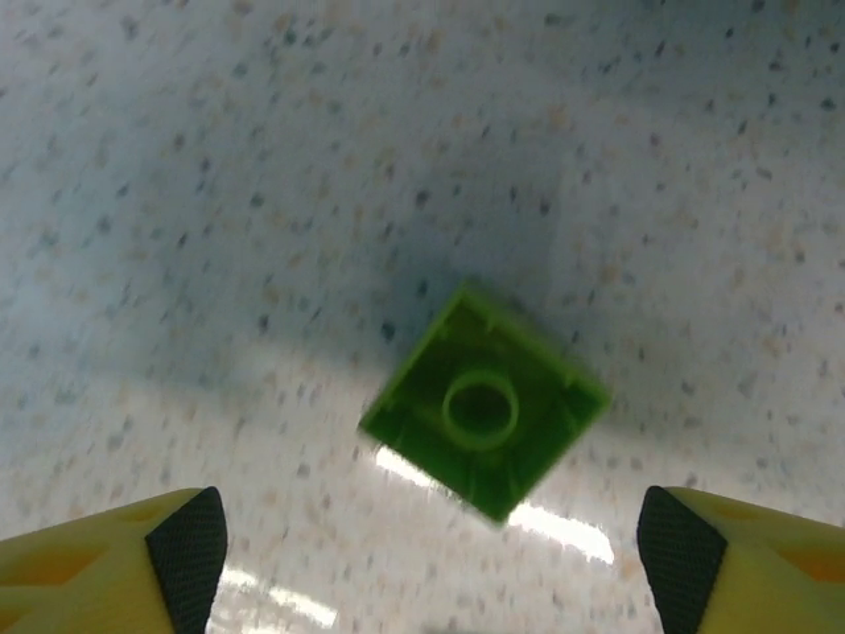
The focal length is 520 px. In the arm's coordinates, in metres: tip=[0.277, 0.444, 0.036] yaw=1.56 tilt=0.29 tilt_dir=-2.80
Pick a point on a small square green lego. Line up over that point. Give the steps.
Small square green lego: pixel (482, 408)
Going straight down, the gripper lands at: (442, 457)
Gap right in the image ≈ 0.009 m
Gap up in the image ≈ 0.019 m
Image right, in the arm's axes = (cos(yaw), sin(yaw)) = (cos(1.56), sin(1.56)) = (0.011, 1.000)
Image up, in the arm's axes = (-sin(yaw), cos(yaw)) = (-1.000, 0.011)
Move = gap right * image right + gap up * image up = 0.009 * (0.011, 1.000) + 0.019 * (-1.000, 0.011) = (-0.019, 0.009) m
Goal = tip + move = (0.277, 0.444) + (-0.019, 0.009) = (0.258, 0.453) m
Distance to move = sqrt((-0.019)^2 + 0.009^2) = 0.021 m
Already lined up (within 0.02 m)? 0.021 >= 0.02, so no
